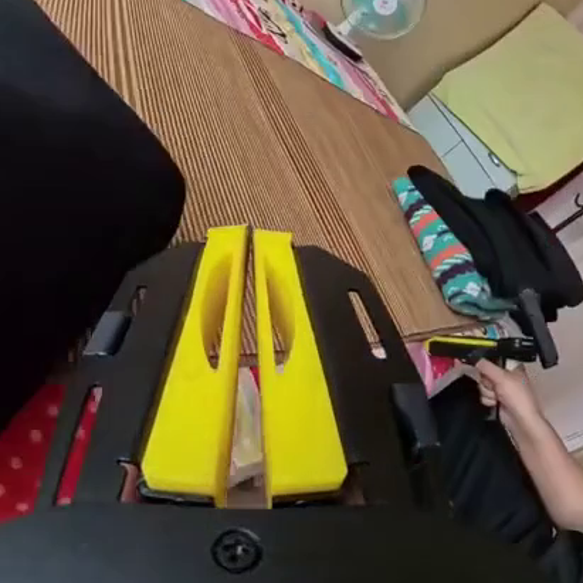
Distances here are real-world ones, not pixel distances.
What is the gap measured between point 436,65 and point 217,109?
196.7 cm

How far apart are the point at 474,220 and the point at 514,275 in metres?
0.14

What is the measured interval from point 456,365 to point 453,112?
189.4 centimetres

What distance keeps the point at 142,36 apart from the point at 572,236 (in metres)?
2.37

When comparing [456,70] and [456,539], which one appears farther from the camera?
[456,70]

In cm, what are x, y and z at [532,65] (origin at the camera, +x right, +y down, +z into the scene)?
(140.7, -121.8, 181.1)

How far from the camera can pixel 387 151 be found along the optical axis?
102.5 centimetres

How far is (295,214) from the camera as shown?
553mm

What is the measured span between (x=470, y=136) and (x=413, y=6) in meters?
0.95

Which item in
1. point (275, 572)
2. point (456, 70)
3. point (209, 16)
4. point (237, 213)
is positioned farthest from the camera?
point (456, 70)

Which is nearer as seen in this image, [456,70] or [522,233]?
[522,233]

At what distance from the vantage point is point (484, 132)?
1.96 m

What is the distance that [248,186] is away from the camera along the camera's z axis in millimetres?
511

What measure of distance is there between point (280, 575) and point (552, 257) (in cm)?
100.6

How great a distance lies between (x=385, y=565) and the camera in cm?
5.0

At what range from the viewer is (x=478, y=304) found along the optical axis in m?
0.76

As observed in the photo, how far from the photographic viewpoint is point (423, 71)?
198.4 cm

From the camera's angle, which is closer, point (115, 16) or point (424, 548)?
point (424, 548)

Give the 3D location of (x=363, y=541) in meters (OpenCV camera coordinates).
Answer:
(0.011, 0.037, 0.053)

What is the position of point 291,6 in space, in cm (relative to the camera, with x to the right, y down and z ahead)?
(1.9, -107.4, 127.3)

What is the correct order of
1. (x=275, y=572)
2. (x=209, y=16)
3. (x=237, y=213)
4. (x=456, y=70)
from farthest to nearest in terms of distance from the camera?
(x=456, y=70)
(x=209, y=16)
(x=237, y=213)
(x=275, y=572)

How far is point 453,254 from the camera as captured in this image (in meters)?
0.76

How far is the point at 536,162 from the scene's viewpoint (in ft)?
6.03
